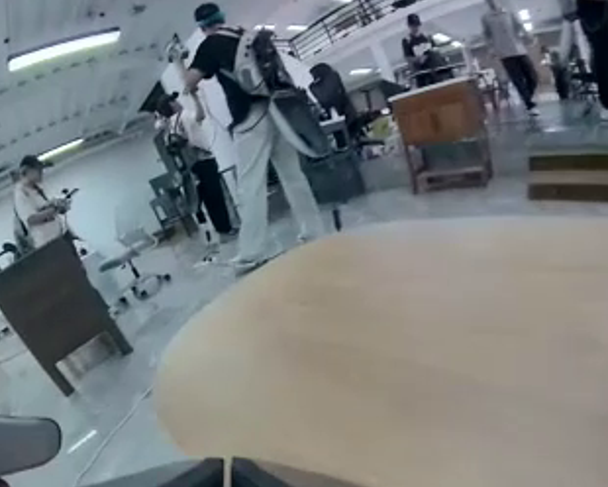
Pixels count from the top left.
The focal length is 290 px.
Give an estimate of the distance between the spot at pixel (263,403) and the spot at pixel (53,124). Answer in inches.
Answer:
Approximately 233.4 in.
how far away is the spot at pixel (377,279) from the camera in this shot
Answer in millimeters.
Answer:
Maybe 376 mm.
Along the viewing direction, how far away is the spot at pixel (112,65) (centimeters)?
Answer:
The spot at pixel (112,65) sits about 340.0 cm away.
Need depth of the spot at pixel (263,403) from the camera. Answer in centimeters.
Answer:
I'd say 22.5 cm.
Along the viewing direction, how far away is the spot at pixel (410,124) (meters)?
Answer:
The depth is 2.263 m.
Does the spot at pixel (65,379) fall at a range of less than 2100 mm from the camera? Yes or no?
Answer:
Yes
